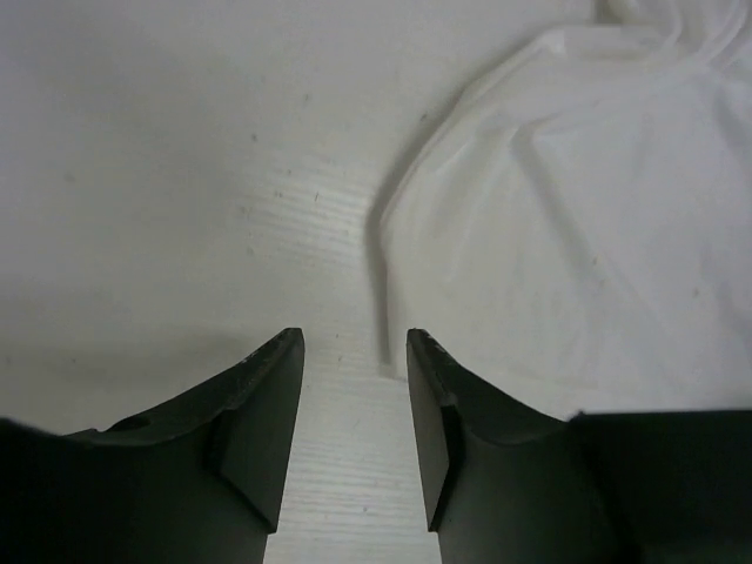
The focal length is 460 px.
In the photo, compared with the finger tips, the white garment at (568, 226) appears higher.
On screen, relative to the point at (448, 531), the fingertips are higher.
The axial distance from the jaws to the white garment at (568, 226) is 10.2 cm.
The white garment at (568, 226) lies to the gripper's right.
